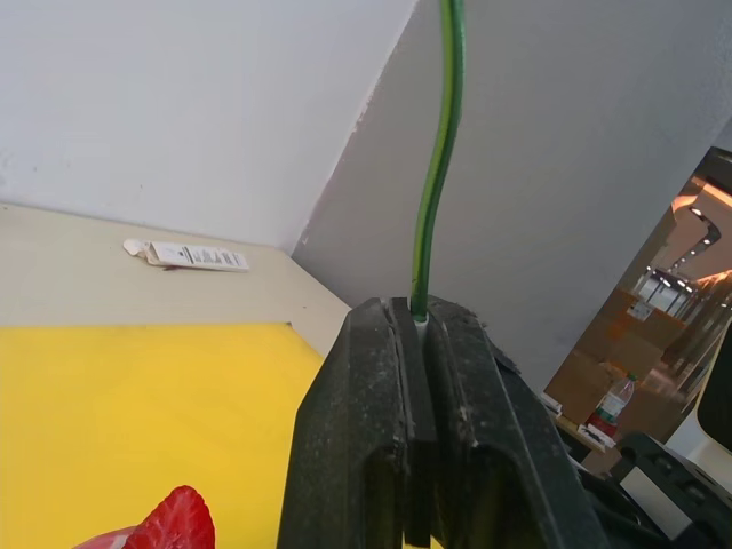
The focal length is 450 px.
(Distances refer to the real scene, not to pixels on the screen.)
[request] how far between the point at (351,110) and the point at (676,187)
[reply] About 22.7 inches.
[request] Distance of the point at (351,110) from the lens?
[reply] About 32.4 inches.
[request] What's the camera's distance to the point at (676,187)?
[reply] About 30.2 inches.
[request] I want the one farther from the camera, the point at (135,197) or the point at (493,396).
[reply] The point at (135,197).
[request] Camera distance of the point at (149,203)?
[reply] About 25.1 inches.
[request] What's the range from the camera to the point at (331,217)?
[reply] About 33.9 inches.
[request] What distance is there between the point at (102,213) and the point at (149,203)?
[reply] About 2.4 inches.
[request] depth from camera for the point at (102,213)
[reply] About 23.6 inches.
